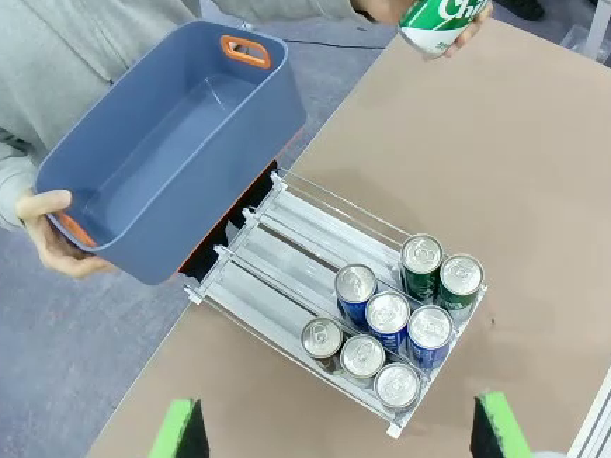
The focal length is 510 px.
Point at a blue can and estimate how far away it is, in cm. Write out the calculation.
Pixel: (386, 308)
Edges: (367, 318), (406, 324)
Size in the image = √((406 - 367)² + (324 - 318)²) = 39 px
Physical size ≈ 4.5 cm
Depth = focal length · physical size / size in the image = 510 · 4.5 / 39 = 58.8 cm
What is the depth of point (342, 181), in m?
0.818
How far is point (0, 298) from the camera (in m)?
1.859
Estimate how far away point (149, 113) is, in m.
0.610
